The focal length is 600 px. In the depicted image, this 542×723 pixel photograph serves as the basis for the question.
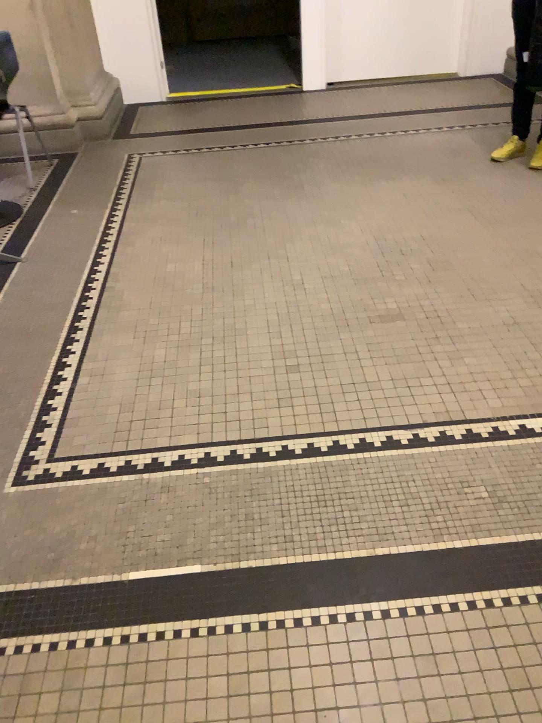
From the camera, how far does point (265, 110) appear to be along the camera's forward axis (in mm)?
4848

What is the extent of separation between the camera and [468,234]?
2838mm

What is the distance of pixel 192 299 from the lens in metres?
2.51

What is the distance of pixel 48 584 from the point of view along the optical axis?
1.46 m

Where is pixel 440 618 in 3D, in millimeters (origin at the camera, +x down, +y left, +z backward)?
(584, -376, -1317)

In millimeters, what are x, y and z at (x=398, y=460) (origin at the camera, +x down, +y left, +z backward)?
(307, -369, -1720)

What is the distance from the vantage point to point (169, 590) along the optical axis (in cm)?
142

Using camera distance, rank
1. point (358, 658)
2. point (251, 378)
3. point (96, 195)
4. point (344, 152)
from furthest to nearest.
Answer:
point (344, 152) > point (96, 195) > point (251, 378) > point (358, 658)

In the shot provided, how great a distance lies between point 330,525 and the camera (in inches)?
61.2

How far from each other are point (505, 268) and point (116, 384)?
169 cm

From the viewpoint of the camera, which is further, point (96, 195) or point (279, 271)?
point (96, 195)

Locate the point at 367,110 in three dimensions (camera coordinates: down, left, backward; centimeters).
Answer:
(-190, -76, -466)

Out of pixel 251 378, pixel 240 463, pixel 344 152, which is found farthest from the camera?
pixel 344 152

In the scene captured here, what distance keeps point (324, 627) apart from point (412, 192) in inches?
101

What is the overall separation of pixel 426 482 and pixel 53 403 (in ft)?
4.03

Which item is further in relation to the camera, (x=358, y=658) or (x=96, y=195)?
(x=96, y=195)

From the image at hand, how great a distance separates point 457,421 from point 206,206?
2.02 m

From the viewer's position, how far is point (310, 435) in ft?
6.00

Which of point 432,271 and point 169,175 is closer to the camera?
point 432,271

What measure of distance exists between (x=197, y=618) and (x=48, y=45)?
13.1 ft

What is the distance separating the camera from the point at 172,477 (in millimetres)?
1721

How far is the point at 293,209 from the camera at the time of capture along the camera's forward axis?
3195 mm

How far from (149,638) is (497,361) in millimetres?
1410
